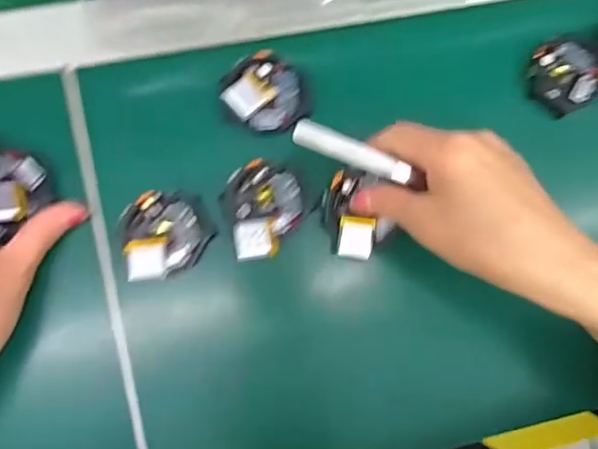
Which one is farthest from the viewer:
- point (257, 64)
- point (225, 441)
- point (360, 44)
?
point (225, 441)

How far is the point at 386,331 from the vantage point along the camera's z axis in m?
0.55

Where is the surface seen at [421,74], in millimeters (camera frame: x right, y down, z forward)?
(91, -110, 370)

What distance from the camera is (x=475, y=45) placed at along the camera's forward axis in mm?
360

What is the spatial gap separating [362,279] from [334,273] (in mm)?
33

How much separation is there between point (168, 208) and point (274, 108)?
0.09 metres

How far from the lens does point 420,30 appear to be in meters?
0.36

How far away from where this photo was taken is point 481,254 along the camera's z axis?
0.24 m

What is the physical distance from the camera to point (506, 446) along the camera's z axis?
12.26 inches

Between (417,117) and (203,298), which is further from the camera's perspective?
(203,298)

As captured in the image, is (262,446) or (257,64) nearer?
(257,64)

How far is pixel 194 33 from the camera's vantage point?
0.30m

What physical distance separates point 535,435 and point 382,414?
238 mm

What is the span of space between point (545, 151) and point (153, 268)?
1.016 ft

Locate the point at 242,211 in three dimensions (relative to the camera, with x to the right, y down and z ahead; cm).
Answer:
(-3.5, -0.8, 30.9)

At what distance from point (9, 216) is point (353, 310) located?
1.226 ft

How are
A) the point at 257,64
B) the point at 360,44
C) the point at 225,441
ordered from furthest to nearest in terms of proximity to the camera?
1. the point at 225,441
2. the point at 360,44
3. the point at 257,64

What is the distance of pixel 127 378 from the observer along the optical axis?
29.0 cm

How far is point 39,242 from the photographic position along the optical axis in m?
0.28

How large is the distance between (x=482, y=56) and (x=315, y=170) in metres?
0.15

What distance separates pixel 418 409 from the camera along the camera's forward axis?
527 millimetres

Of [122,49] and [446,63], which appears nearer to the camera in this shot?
[122,49]

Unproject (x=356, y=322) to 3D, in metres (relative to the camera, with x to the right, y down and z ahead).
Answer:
(0.066, 0.113, 0.562)
